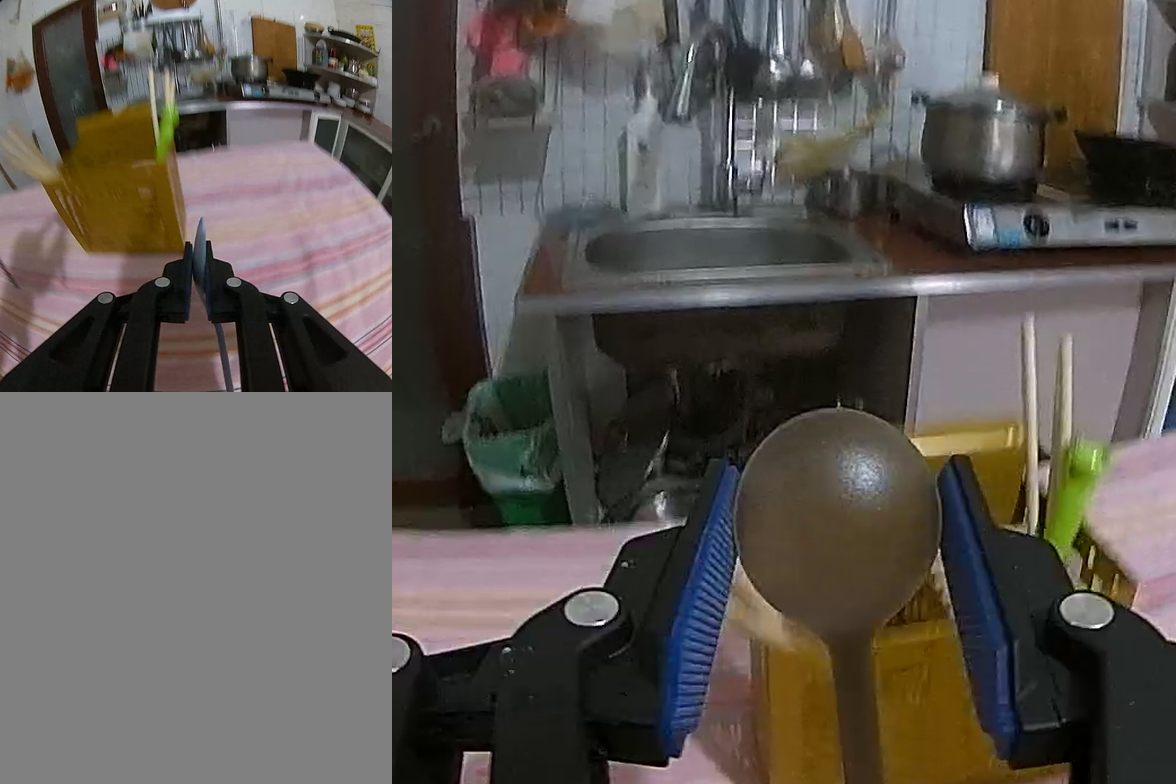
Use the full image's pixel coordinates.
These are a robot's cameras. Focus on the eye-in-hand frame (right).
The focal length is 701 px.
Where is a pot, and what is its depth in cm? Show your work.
Position in the image: (990, 138)
Edges: (922, 137), (1045, 137)
Size in the image = 1045 - 922 = 123 px
Real size ≈ 23.8 cm
Distance from the camera = focal length * real size / size in the image = 701 * 23.8 / 123 = 135.6 cm
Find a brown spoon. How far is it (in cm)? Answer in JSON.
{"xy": [840, 534], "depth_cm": 10.9}
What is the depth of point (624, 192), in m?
1.43
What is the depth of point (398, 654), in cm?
6.1
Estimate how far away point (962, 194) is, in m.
1.29
